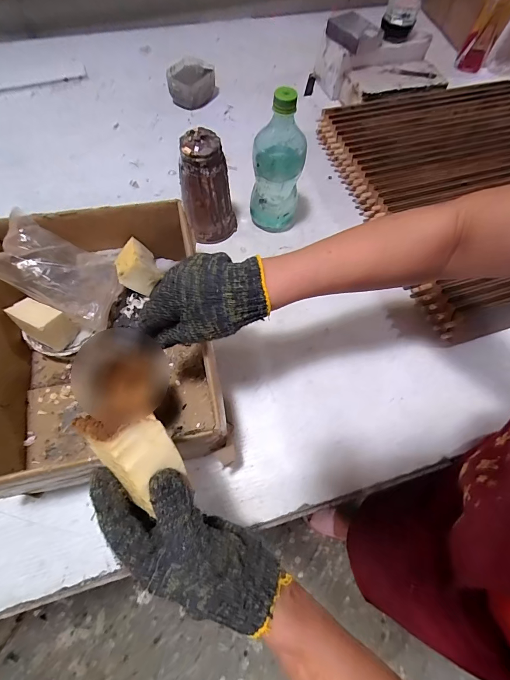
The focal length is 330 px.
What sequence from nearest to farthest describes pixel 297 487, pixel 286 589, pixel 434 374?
1. pixel 286 589
2. pixel 297 487
3. pixel 434 374

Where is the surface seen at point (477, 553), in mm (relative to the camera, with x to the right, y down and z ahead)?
(167, 160, 250)

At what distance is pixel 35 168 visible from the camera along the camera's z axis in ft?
2.057

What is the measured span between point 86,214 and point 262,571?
442 millimetres

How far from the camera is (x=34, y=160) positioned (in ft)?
2.080

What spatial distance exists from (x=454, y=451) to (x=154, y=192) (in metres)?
0.641

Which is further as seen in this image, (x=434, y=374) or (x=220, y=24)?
(x=220, y=24)

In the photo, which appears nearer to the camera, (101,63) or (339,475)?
(339,475)

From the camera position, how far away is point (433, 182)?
0.584m

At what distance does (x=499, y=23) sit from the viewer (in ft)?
2.630

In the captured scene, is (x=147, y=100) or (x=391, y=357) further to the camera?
(x=147, y=100)

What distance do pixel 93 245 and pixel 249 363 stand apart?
282 mm

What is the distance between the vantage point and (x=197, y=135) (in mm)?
447

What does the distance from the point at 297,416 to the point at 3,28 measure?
1.194 meters

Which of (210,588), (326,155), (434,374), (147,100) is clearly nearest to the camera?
(210,588)

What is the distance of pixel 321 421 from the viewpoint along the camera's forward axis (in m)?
0.455

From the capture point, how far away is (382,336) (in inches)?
20.52

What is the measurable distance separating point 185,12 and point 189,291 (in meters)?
1.056

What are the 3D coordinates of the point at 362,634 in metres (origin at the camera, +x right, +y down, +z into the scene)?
(0.346, 0.954, 1.076)

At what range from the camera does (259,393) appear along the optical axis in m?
0.464

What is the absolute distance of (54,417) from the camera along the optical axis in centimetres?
42.7

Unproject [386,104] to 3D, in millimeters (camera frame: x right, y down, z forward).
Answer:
(267, -480, 679)

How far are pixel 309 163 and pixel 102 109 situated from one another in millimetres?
471
